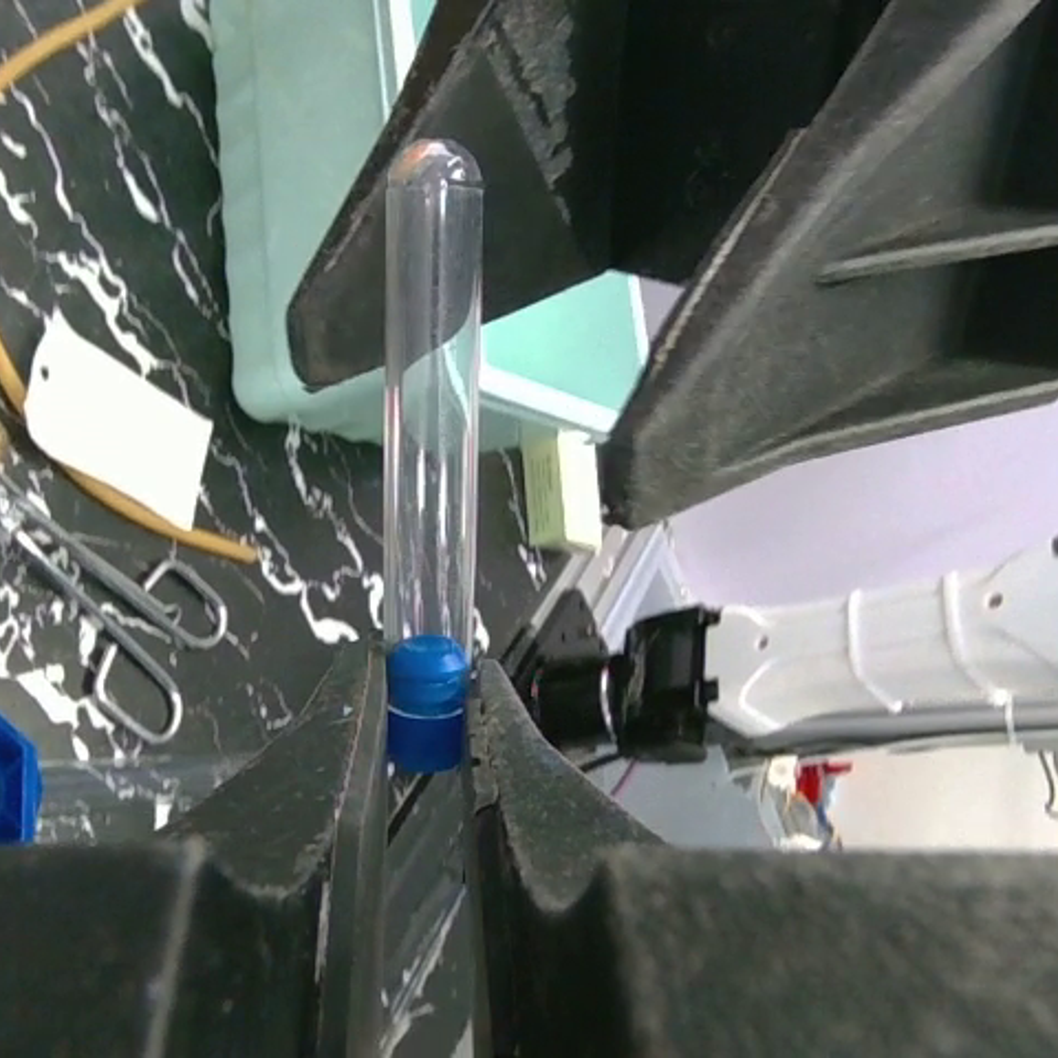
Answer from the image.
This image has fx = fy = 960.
What's the grasp width for the blue-capped tube (centimeters)? Reply in plain English.
The width across the blue-capped tube works out to 1 centimeter.
If you measured the blue-capped tube with a tape, what would you get along its longest side (centimeters)? Reply in plain English.
The longest side of the blue-capped tube is approximately 8 centimeters.
how far apart the blue-capped tube @ (433, 181) and the blue cap @ (426, 662)
Measure in centimeters. Reply in plain English.
The actual distance between the blue-capped tube @ (433, 181) and the blue cap @ (426, 662) is close to 6 centimeters.
the depth at the blue cap @ (426, 662) (centimeters)? Reply in plain English.
The camera is separated from the blue cap @ (426, 662) by 13 centimeters.
